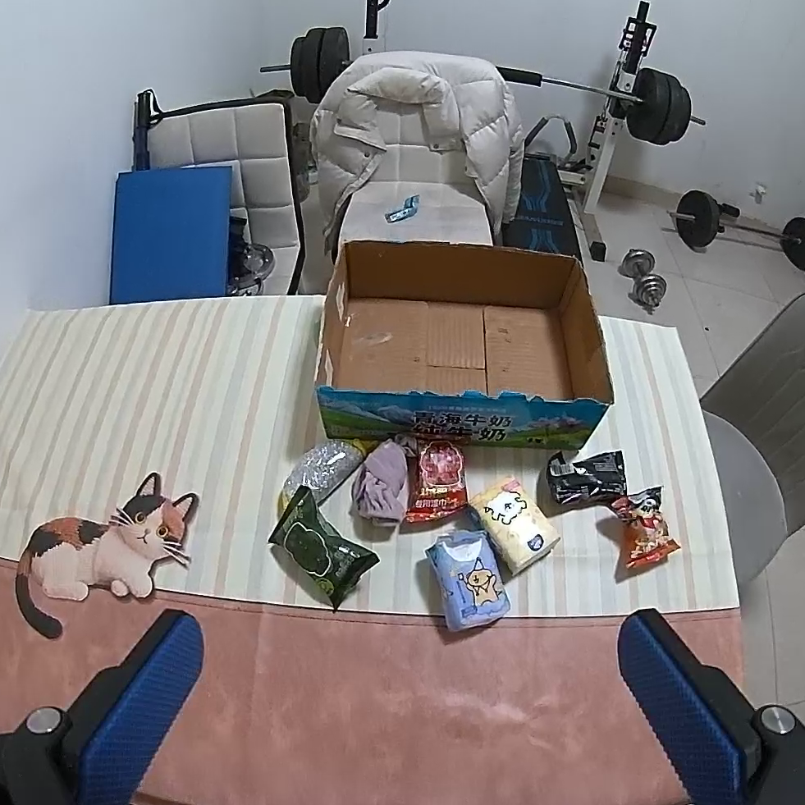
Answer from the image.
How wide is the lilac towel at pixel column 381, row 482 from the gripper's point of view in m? Measured across, the lilac towel at pixel column 381, row 482 comes to 0.059 m.
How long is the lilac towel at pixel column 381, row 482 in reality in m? Based on the photo, the length of the lilac towel at pixel column 381, row 482 is estimated at 0.093 m.
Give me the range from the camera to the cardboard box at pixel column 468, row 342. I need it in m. Looking through the camera, the cardboard box at pixel column 468, row 342 is about 0.691 m away.
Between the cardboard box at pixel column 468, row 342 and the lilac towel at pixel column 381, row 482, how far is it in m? A straight line from the lilac towel at pixel column 381, row 482 to the cardboard box at pixel column 468, row 342 would be 0.260 m long.
